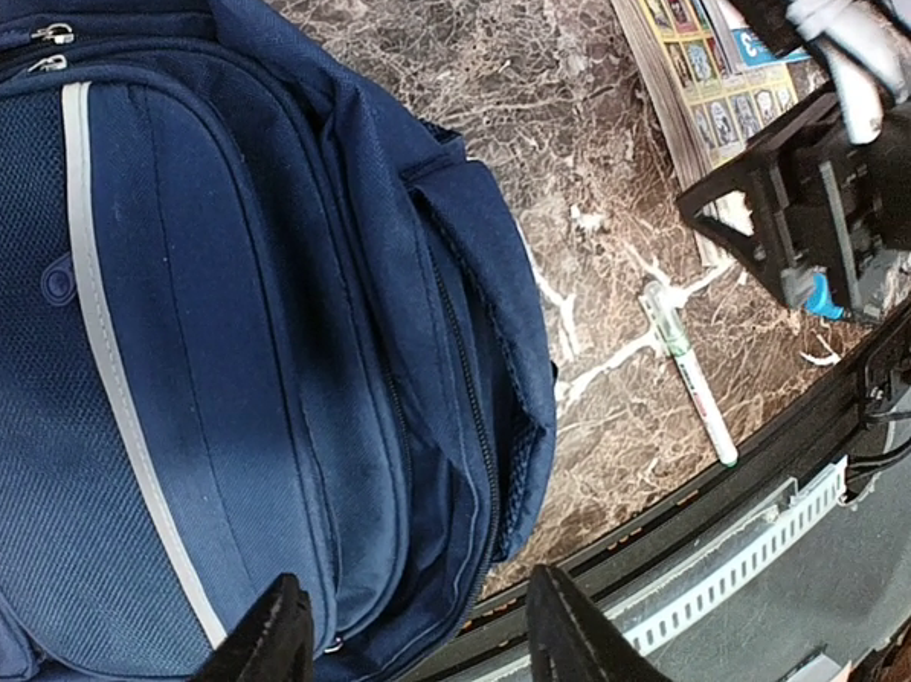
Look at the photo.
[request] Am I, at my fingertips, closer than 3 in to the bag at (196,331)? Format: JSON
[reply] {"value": false}
